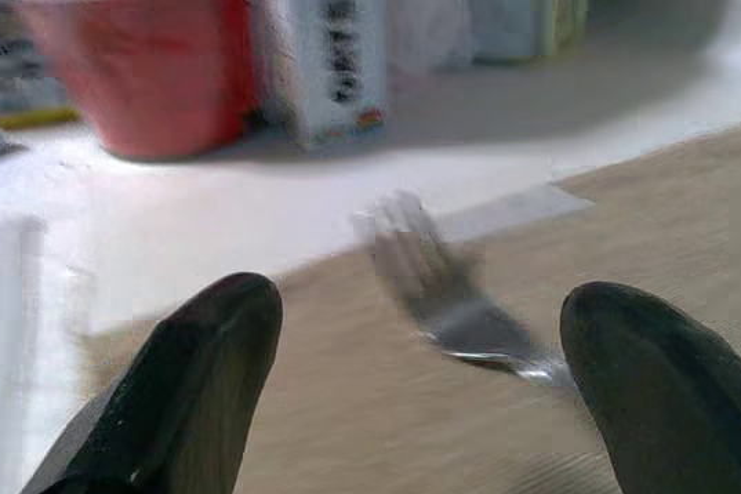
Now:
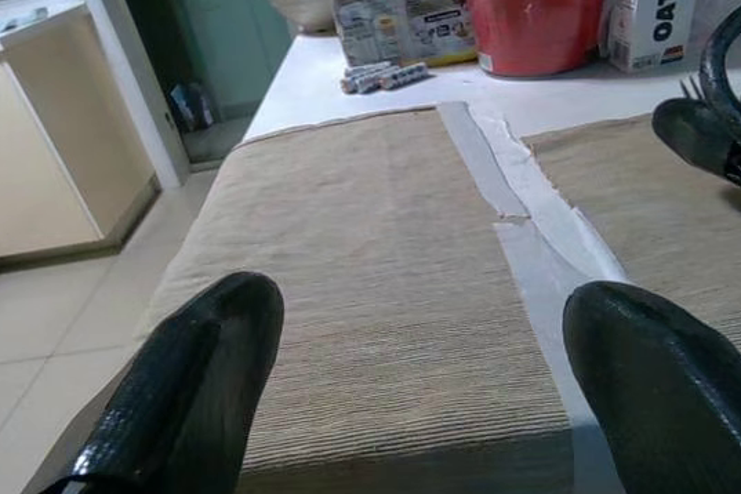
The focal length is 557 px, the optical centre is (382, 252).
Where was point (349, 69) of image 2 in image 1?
out of view
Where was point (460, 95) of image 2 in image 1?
[37, 202]
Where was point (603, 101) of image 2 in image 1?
[258, 220]
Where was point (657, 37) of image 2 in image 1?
[339, 98]
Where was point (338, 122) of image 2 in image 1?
out of view
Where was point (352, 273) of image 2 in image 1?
out of view
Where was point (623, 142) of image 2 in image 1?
hidden
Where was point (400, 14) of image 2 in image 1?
out of view
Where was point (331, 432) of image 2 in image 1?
out of view
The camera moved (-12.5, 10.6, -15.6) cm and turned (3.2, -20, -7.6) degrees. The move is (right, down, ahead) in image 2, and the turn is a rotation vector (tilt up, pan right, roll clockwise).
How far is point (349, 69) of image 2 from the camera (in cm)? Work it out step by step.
Match in image 1: out of view, so can't triangulate
Depth by eye ≈ 54.6 cm
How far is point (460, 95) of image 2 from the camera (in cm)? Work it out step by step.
Match in image 1: (37, 202)
Lens distortion: small
Corrected for the turn = (37, 202) rotated by (-3.2, 20, 7.6) degrees = (272, 211)
Parallax in x = 272 − 460 = -188 px
Pixels from centre = 272 − 382 = -110 px
Depth = (focal length × move right − pixels from centre × move ahead) / parallax = (557 × (-12.5) − (-110) × (-15.6)) / (-188) = (-6962.5 − 1716) / (-188) = -8678.5 / (-188) = 46.2 cm
